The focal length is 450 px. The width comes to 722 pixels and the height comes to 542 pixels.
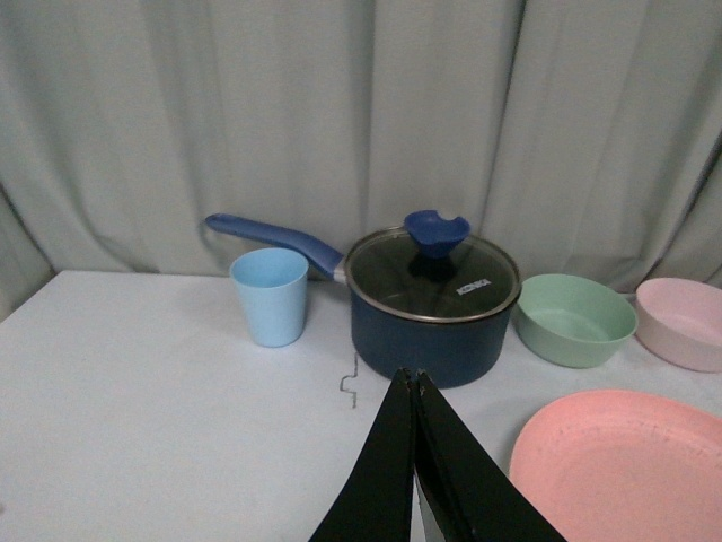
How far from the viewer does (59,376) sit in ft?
1.445

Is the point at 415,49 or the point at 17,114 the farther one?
the point at 17,114

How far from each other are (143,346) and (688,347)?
1.834ft

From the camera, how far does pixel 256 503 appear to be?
33.5 cm

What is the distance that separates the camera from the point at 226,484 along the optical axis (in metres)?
0.347

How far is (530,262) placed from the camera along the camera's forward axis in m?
0.537

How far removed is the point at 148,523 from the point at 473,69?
0.455 metres

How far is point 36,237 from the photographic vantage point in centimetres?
55.0

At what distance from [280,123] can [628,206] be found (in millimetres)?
388

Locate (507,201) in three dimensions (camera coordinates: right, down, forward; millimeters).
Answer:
(157, -82, 483)

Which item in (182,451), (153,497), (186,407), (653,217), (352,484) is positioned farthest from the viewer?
(653,217)

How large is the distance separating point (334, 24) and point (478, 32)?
0.126 metres

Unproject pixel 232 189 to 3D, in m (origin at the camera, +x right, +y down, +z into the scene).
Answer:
(-0.140, -0.097, 0.492)

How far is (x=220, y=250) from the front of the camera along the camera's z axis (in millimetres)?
547

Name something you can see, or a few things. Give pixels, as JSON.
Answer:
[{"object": "pot", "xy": [429, 305]}]

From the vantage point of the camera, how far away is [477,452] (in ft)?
0.241

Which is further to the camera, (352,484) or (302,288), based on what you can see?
(302,288)

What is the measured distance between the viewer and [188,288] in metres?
0.566
